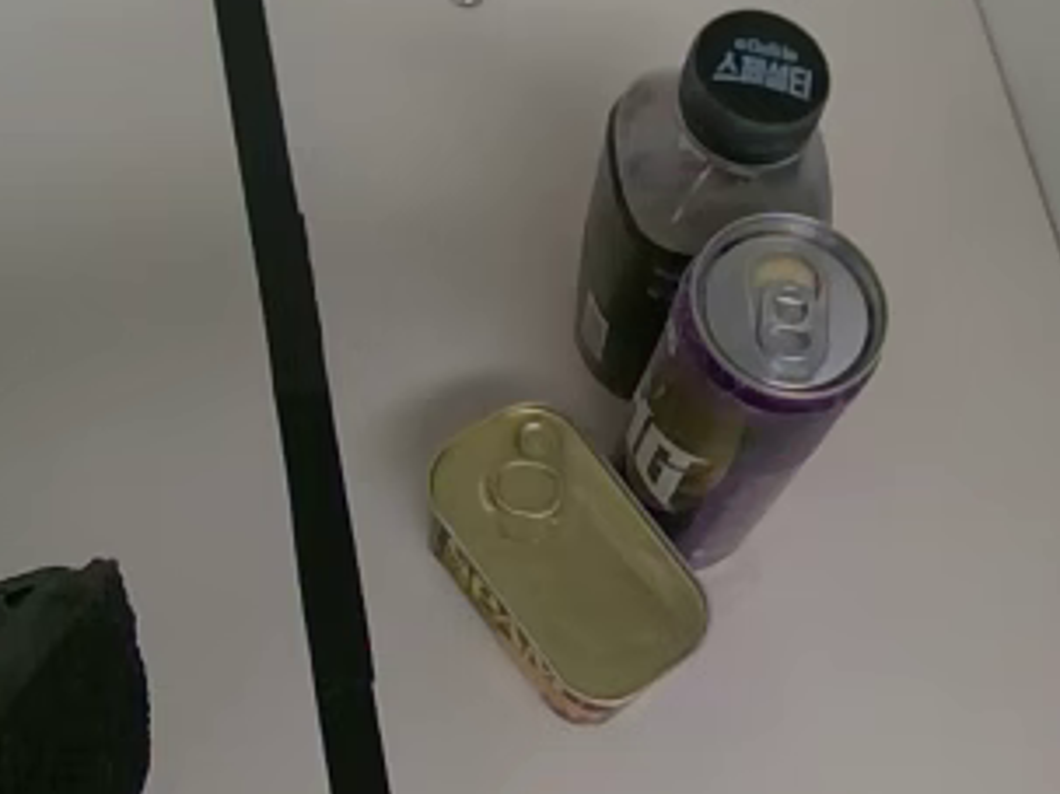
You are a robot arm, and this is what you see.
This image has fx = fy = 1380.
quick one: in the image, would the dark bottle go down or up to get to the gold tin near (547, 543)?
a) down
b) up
a
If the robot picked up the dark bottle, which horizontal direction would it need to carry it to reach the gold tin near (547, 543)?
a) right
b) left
b
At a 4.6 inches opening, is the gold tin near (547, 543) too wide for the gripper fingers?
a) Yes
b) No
b
